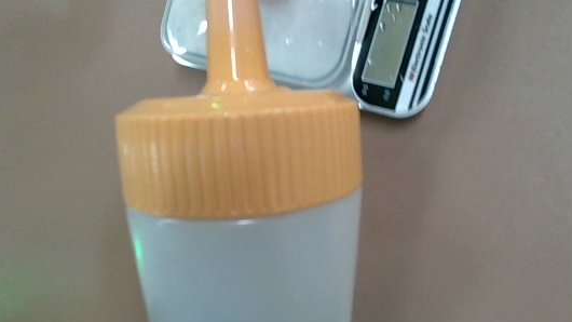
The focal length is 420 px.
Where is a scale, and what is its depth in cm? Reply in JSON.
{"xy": [359, 29], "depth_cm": 26.3}
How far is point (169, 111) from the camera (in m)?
0.07
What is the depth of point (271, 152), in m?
0.07
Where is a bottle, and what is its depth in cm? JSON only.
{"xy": [242, 172], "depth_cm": 6.7}
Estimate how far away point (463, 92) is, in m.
0.27
